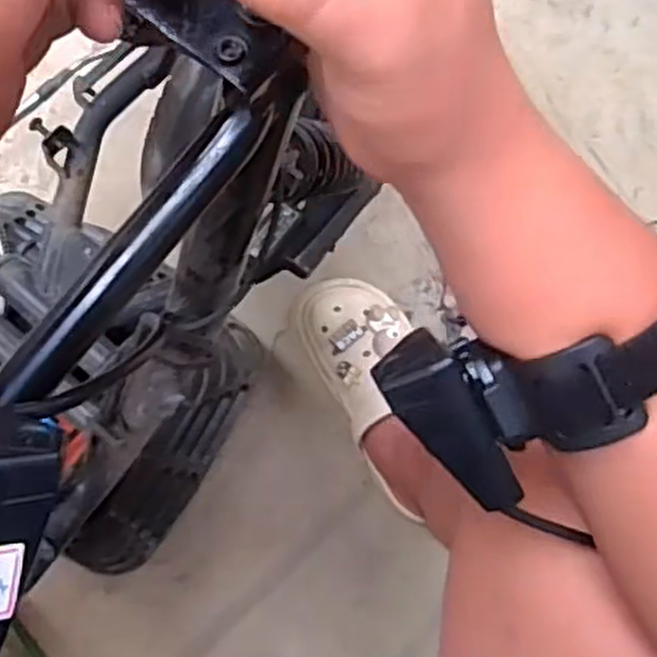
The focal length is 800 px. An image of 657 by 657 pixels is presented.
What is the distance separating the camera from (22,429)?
0.761 ft

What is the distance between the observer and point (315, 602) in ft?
2.832

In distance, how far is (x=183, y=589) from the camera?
2.827 feet

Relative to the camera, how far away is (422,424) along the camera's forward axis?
308 millimetres

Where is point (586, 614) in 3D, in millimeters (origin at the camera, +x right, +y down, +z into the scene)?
(106, 116, 361)

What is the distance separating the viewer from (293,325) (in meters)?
0.889

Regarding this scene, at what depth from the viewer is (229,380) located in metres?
0.721

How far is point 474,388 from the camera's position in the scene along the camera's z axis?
0.303 meters

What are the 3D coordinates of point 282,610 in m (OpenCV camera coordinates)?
(-0.050, 0.282, 0.865)

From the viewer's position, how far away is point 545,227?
0.846 ft

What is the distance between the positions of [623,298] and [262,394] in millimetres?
641

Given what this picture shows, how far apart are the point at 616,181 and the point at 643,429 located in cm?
72.1

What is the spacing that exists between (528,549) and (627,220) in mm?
168

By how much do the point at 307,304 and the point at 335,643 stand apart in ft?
1.122

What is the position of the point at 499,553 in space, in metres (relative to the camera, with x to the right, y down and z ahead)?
(0.077, 0.099, 0.386)

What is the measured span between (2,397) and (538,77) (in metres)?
0.835

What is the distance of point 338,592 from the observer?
2.826 ft
